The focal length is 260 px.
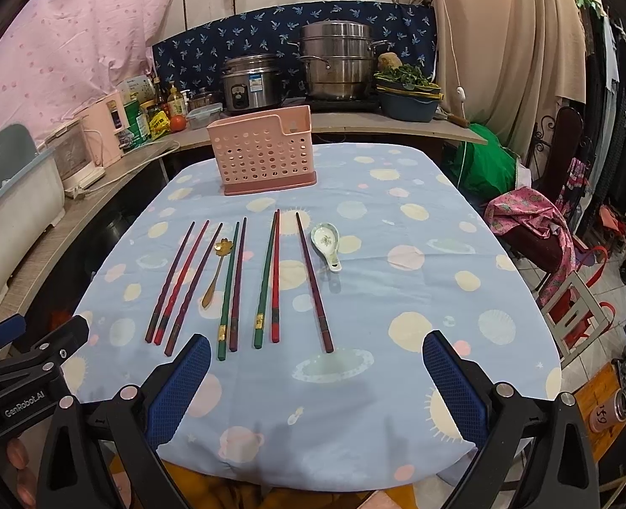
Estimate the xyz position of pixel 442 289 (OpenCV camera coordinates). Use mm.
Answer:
(151, 40, 278)

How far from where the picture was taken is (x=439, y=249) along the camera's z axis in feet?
1.08

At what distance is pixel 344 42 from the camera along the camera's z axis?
26.72 inches

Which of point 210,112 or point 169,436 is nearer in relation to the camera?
point 169,436

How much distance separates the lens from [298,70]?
1.06 meters

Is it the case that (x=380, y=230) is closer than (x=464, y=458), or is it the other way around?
(x=464, y=458)

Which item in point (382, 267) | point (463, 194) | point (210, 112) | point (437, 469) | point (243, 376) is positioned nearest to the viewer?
point (437, 469)

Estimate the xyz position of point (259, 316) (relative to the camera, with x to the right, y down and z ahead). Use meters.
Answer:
(-0.056, 0.066, 0.268)

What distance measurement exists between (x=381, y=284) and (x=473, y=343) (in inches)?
4.94

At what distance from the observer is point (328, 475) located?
0.495 feet

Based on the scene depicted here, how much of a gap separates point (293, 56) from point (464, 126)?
2.773 feet

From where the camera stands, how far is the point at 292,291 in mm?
299

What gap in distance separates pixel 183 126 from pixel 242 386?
1084 mm

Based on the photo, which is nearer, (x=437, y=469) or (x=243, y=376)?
(x=437, y=469)

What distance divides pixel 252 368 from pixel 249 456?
87 mm

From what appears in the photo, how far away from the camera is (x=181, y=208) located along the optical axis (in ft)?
1.58

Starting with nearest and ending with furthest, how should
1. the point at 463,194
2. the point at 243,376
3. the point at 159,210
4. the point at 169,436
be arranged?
the point at 169,436 → the point at 243,376 → the point at 159,210 → the point at 463,194

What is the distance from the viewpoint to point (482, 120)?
103.1cm

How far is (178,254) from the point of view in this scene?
367 millimetres

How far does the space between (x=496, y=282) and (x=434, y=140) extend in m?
0.71

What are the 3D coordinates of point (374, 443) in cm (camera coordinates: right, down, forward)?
(5.0, 15.3, 16.8)

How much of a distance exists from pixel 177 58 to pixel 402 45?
1132 mm

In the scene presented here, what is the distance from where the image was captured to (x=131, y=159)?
0.64 meters
